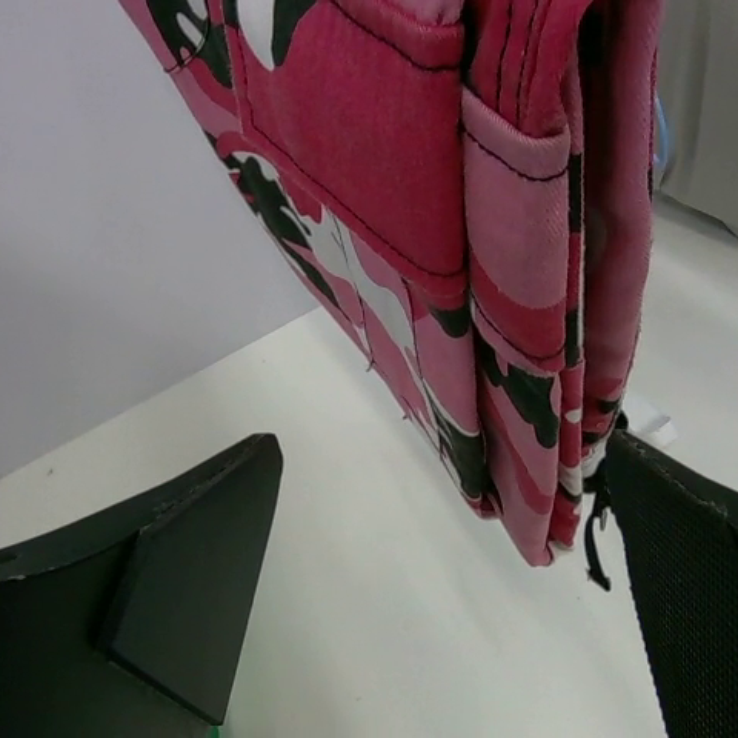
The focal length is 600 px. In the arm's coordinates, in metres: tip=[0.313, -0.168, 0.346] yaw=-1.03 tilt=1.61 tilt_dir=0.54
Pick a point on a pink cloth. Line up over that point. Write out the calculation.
Pink cloth: at (445, 168)
Where the gripper would land: (552, 732)
Error right in the image: about 0.015 m (measured parallel to the ground, though from here the point appears left of the landing spot)
Error up in the image: about 0.020 m
Image right, in the arm's axes = (cos(yaw), sin(yaw)) = (cos(-1.03), sin(-1.03)) = (0.515, -0.857)
Image up, in the arm's axes = (-sin(yaw), cos(yaw)) = (0.857, 0.515)
Move = error right * image right + error up * image up = 0.015 * (0.515, -0.857) + 0.020 * (0.857, 0.515) = (0.025, -0.003) m
Target = tip + move = (0.313, -0.168) + (0.025, -0.003) = (0.338, -0.171) m
Distance to move = sqrt(0.025^2 + (-0.003)^2) = 0.025 m
Lined up already (within 0.02 m)? 0.025 >= 0.02, so no
